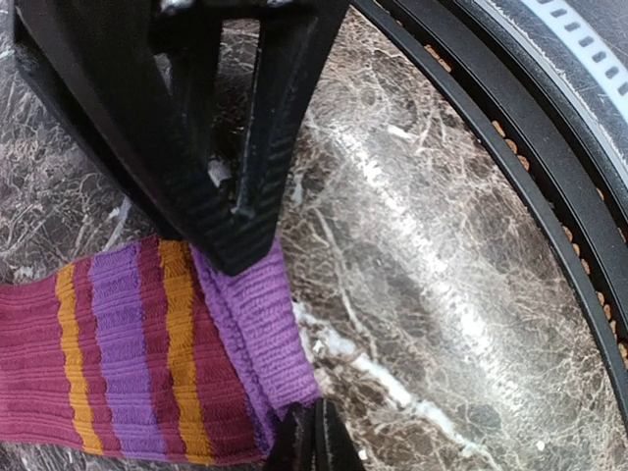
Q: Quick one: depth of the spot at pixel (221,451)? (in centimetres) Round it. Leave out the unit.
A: 9
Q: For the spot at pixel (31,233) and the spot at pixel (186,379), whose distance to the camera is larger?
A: spot at pixel (31,233)
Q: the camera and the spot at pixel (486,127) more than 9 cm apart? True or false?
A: True
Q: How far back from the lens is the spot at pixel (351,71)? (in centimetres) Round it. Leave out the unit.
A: 12
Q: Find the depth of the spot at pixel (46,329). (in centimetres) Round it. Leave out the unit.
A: 11
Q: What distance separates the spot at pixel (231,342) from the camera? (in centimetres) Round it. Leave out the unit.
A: 10
